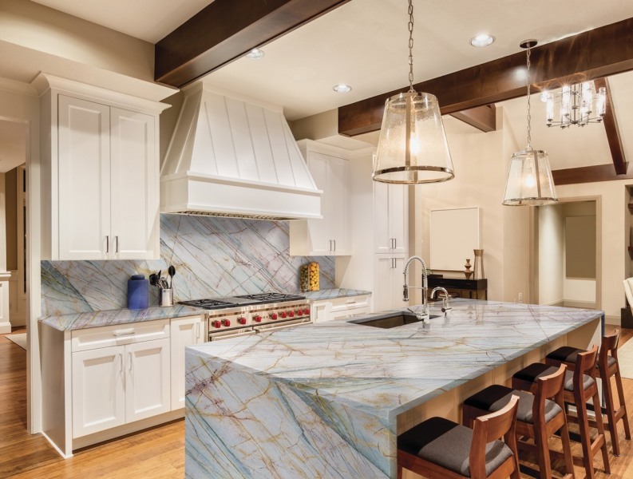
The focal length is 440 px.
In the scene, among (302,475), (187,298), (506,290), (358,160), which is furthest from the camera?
(506,290)

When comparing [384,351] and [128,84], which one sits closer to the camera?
[384,351]

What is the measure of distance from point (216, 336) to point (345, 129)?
246cm

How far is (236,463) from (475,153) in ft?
22.6

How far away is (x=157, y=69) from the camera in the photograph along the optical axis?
3.24 m

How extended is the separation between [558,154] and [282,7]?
7.70 m

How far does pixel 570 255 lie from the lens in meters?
10.9

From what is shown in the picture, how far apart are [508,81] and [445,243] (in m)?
4.75

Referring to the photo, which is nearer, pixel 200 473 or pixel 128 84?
pixel 200 473

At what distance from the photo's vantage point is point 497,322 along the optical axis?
9.53 ft

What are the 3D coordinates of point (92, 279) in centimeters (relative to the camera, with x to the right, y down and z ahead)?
(-181, 33, 353)

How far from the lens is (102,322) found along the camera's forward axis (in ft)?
9.99

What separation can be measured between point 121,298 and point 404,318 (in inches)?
91.9

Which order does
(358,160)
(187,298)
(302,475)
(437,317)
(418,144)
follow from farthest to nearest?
(358,160), (187,298), (437,317), (418,144), (302,475)

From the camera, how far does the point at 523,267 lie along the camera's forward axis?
8.10 metres

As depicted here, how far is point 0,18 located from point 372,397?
2.96 metres

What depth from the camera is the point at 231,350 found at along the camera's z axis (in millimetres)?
2188

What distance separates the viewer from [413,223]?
5.79 m

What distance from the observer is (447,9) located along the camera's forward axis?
2.77 meters

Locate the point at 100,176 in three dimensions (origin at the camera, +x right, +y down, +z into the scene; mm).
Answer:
(-1612, -473, 3256)

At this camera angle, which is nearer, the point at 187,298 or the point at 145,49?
the point at 145,49

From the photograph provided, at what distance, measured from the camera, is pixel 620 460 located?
2.85 metres

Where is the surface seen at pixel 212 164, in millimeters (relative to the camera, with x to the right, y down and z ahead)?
(-879, -632, 3699)
